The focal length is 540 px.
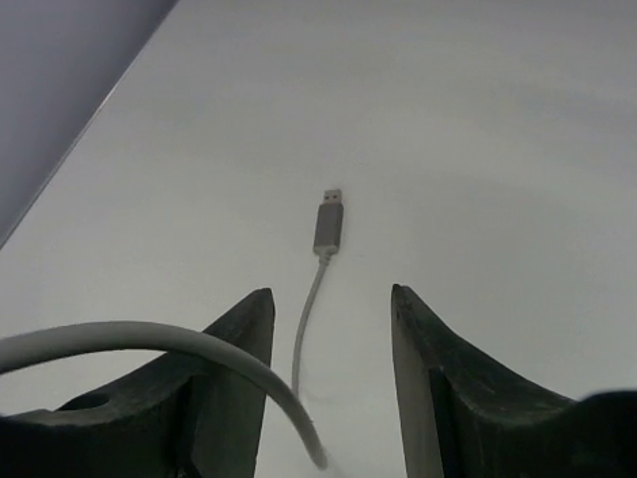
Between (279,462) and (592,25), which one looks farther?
(592,25)

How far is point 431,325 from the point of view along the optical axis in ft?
0.371

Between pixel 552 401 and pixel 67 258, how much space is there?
501 millimetres

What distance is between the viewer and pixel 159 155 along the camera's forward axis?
0.502 meters

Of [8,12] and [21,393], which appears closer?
[21,393]

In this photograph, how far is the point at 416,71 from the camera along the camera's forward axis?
1.302ft

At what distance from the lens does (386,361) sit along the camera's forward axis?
309mm

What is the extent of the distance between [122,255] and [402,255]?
25.3 centimetres

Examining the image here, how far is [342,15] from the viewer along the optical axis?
465 millimetres

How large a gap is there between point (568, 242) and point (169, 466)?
272 millimetres

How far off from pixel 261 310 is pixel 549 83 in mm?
288

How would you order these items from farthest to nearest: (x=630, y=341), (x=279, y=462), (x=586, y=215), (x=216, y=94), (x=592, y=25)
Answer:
(x=216, y=94) > (x=592, y=25) > (x=279, y=462) > (x=586, y=215) > (x=630, y=341)

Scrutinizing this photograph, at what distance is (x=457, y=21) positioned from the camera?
399 mm

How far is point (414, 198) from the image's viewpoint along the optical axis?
34.8 cm

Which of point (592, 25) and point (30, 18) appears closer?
point (592, 25)

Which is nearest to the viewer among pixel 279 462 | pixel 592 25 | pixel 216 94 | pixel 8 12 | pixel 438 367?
pixel 438 367

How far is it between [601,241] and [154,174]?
0.373 m

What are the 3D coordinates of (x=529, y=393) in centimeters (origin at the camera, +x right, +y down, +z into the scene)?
(3.1, 2.2, 7.6)

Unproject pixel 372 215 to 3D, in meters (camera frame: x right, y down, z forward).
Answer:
(0.037, -0.016, 0.358)

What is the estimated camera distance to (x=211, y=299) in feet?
1.294

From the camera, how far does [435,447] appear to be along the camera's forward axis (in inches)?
2.86

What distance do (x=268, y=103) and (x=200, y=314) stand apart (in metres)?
0.188

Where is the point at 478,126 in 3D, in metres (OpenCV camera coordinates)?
(0.106, -0.074, 0.348)
